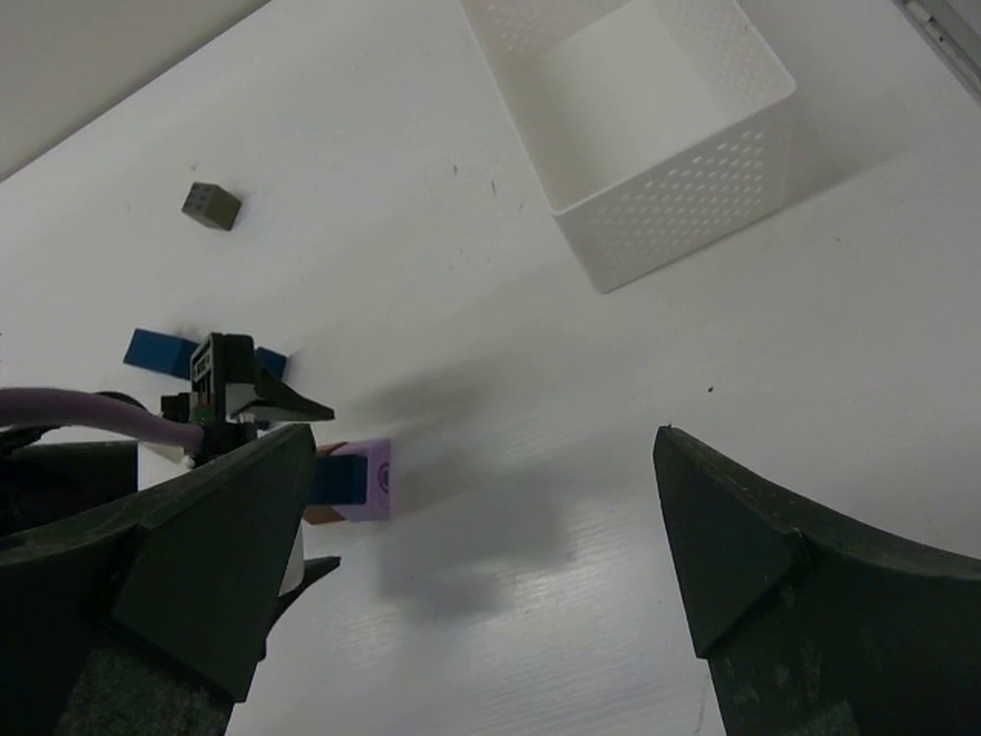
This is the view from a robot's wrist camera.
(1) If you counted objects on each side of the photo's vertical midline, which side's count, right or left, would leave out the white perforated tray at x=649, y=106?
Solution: left
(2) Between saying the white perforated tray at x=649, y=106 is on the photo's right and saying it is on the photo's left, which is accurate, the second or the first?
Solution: the first
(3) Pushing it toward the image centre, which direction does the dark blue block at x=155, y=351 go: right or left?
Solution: right
